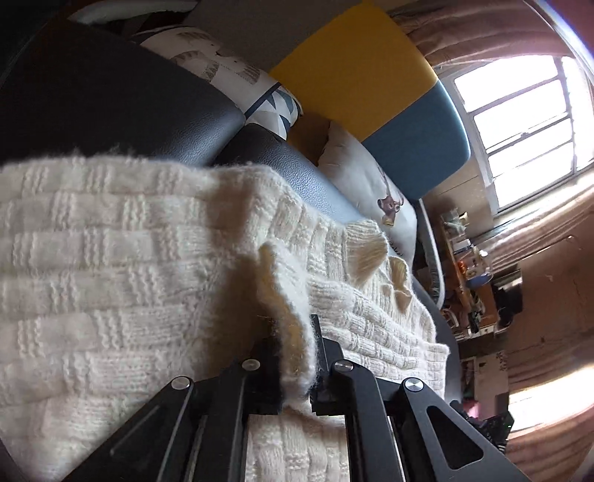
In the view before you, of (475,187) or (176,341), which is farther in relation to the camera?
(475,187)

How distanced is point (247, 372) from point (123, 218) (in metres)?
0.083

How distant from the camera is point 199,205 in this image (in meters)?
0.110

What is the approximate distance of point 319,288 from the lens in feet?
0.477

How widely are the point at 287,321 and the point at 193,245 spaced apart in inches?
2.24

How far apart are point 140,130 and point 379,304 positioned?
25.0 cm

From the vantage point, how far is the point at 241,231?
4.62 inches

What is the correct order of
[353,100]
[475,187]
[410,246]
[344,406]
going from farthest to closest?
[475,187], [410,246], [353,100], [344,406]

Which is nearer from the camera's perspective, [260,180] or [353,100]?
[260,180]

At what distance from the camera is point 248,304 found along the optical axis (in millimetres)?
111

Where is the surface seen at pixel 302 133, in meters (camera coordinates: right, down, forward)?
(0.017, -0.406, 0.649)

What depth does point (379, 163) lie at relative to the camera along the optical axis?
0.743m

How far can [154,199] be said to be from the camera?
9.2 centimetres

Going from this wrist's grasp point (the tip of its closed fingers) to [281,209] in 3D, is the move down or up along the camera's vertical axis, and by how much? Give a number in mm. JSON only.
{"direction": "up", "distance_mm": 66}

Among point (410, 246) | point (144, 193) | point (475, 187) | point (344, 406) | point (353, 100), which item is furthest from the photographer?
point (475, 187)

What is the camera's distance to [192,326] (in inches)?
3.50

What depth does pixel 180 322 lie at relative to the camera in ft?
0.280

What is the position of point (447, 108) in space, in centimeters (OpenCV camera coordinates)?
(55.2, -55.5, 55.6)

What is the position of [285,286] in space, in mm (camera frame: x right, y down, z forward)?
(-5, 13, 110)

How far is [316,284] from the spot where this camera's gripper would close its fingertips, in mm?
27

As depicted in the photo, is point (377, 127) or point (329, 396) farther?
point (377, 127)

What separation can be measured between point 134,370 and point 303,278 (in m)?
0.103

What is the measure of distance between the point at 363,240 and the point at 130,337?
188 millimetres

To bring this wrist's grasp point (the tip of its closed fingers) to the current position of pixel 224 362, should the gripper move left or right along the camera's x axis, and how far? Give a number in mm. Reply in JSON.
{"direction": "left", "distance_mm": 33}

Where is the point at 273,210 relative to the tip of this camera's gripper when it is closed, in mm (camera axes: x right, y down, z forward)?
(-13, -65, 3)

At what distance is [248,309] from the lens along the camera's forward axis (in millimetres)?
110

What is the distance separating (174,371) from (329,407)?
6.2 cm
